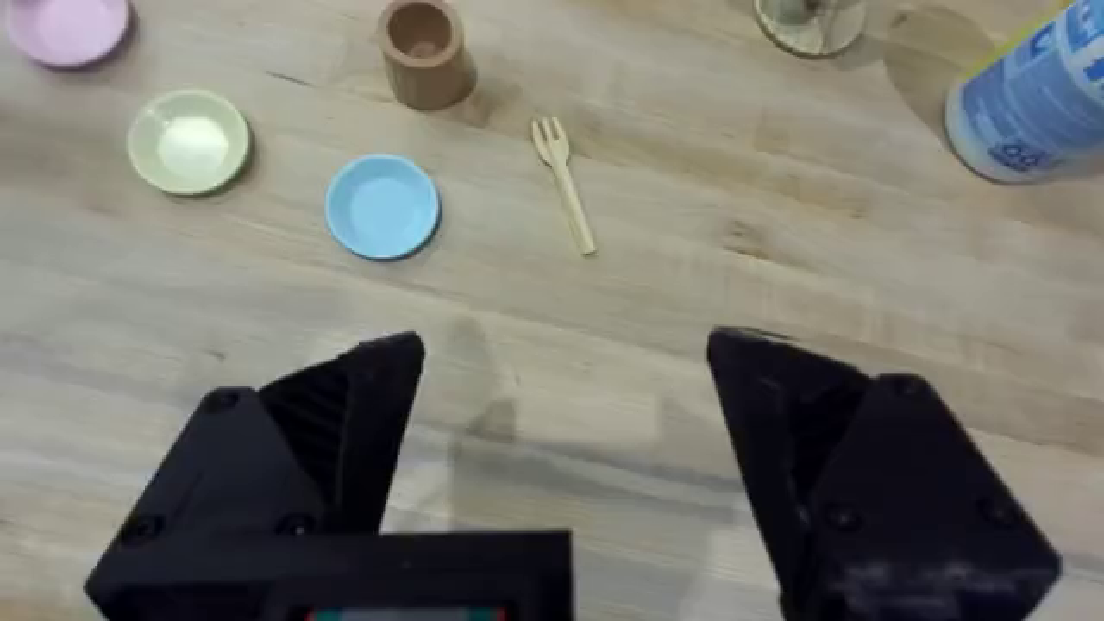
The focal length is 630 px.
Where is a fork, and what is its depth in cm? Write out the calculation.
Pixel: (559, 157)
Opposite edges: (540, 118), (596, 248)
Size in pixels = √((596 − 540)² + (248 − 118)²) = 142 px
Real size ≈ 11.2 cm
Distance = focal length × real size ÷ size in pixels = 630 × 11.2 ÷ 142 = 49.7 cm
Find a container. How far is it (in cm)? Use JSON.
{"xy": [423, 50], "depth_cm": 46.2}
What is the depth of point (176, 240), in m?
0.437
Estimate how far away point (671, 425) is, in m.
0.455
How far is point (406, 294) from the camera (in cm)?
45.0
